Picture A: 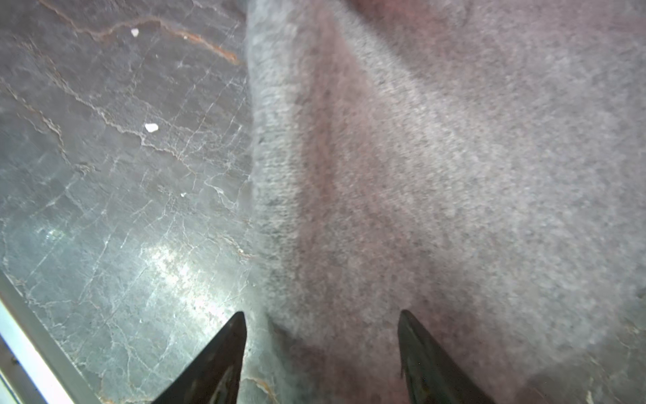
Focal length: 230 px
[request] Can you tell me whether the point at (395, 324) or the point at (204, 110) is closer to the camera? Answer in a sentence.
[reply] From the camera's viewpoint, the closer of the point at (395, 324) and the point at (204, 110) is the point at (395, 324).
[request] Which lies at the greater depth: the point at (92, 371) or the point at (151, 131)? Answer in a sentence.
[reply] Looking at the point at (92, 371) and the point at (151, 131), the one further back is the point at (151, 131).
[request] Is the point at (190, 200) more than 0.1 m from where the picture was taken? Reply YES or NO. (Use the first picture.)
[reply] YES
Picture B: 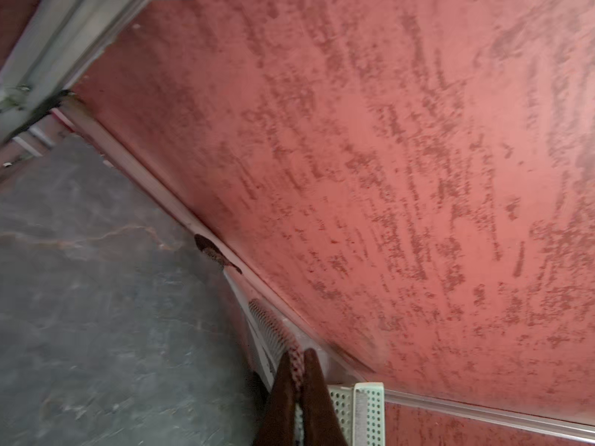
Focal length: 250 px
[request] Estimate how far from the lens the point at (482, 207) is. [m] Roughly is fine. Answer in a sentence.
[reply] As far as I can tell, the point at (482, 207) is 0.24 m from the camera.
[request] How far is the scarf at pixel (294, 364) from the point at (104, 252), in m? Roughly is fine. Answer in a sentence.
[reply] The segment joining the scarf at pixel (294, 364) and the point at (104, 252) has a length of 0.28 m.
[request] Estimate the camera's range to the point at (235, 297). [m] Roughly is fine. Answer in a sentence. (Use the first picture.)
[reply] The depth at the point at (235, 297) is 0.14 m.
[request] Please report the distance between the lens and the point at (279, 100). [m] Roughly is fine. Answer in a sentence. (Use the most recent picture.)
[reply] The range from the camera to the point at (279, 100) is 0.22 m.
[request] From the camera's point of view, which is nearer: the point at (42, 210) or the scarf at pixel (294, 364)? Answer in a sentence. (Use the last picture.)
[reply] Looking at the point at (42, 210) and the scarf at pixel (294, 364), what sits nearer the lens is the scarf at pixel (294, 364).
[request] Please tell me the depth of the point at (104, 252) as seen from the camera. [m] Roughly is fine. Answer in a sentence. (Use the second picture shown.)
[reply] In camera coordinates, the point at (104, 252) has a depth of 0.27 m.
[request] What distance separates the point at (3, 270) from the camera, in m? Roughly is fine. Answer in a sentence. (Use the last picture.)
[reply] The point at (3, 270) has a depth from the camera of 0.21 m.
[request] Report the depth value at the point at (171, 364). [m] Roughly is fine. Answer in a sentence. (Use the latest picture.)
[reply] The estimated depth of the point at (171, 364) from the camera is 0.31 m.
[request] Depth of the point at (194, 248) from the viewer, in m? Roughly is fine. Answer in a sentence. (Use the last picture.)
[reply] The point at (194, 248) appears at a camera distance of 0.36 m.
